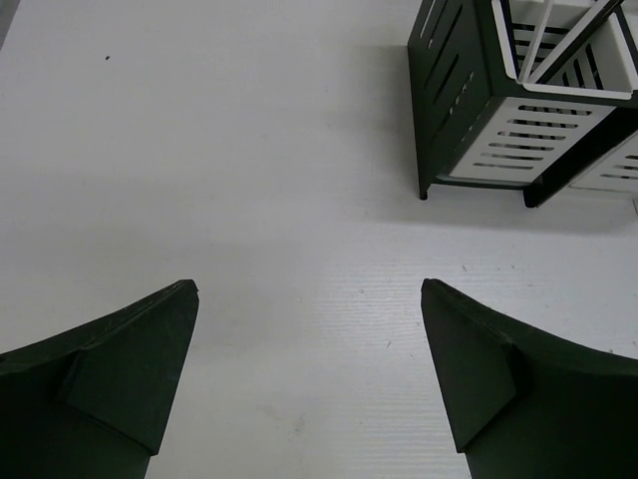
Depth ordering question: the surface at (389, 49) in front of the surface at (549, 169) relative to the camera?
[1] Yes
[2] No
2
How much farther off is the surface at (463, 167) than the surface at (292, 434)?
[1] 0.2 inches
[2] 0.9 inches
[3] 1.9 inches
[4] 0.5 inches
3
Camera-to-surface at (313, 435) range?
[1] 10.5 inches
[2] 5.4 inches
1
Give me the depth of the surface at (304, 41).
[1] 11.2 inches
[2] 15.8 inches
2
